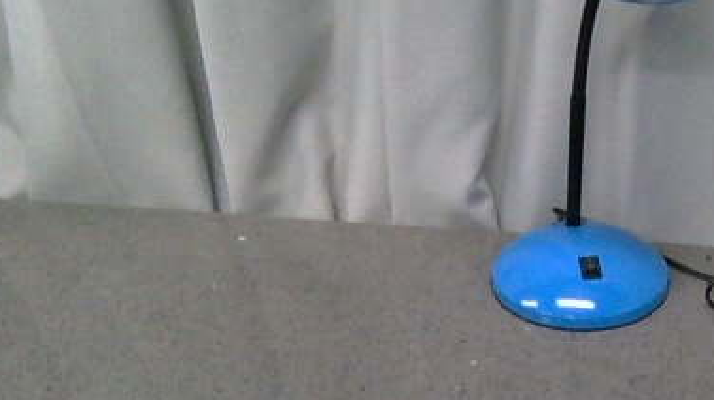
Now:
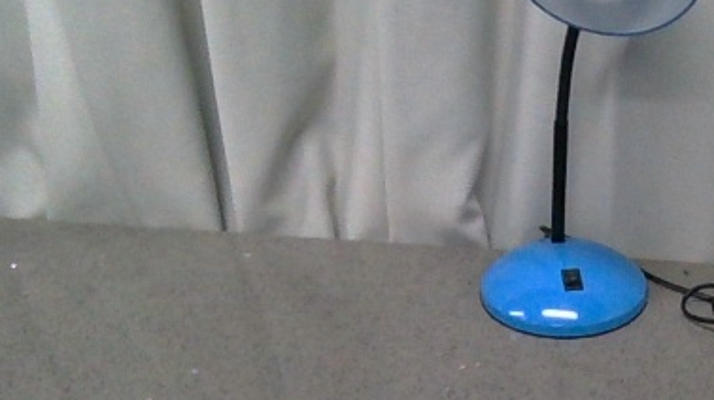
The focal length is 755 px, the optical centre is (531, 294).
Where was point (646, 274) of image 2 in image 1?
[668, 261]
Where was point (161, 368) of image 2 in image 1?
[150, 365]
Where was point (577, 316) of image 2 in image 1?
[594, 306]
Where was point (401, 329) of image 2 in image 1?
[407, 320]
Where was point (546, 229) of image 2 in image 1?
[560, 211]
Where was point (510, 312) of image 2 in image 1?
[523, 301]
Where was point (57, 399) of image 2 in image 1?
[38, 398]
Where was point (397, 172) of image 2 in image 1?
[401, 151]
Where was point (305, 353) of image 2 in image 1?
[304, 348]
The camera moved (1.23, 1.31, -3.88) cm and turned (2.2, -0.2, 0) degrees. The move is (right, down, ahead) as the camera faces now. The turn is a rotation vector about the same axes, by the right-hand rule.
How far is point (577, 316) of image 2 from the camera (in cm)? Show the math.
Match in image 1: (594, 306)
Lens distortion: small
Without the rotation = (594, 306) rotated by (-2.2, 0.2, 0) degrees = (597, 335)
Parallax in x = 597 - 577 = 20 px
Pixels from centre = 597 - 531 = 66 px
Depth = (focal length * move right - pixels from centre * move ahead) / parallax = (755 * 1.23 - 66 * (-3.88)) / 20 = (928.65 - (-256.08)) / 20 = 1184.73 / 20 = 59.2 cm
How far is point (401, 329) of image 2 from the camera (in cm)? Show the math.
Match in image 1: (407, 320)
Lens distortion: small
Without the rotation = (407, 320) rotated by (-2.2, 0.2, 0) degrees = (409, 349)
Parallax in y = 349 - 329 = 20 px
Pixels from centre = 349 - 294 = 55 px
Depth = (focal length * move down - pixels from centre * move ahead) / parallax = (755 * 1.31 - 55 * (-3.88)) / 20 = (989.05 - (-213.4)) / 20 = 1202.45 / 20 = 60.1 cm
